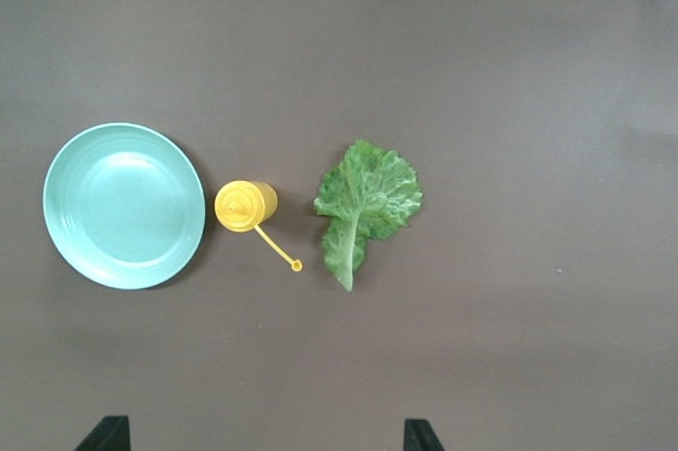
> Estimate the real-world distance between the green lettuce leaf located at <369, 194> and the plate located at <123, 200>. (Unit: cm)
approximately 30.2 centimetres
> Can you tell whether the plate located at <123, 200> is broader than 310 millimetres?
nope
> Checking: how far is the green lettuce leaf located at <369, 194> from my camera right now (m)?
approximately 0.547 metres
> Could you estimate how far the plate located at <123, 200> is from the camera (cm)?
approximately 57.7 centimetres
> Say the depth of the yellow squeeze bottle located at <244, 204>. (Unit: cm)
approximately 42.6 centimetres
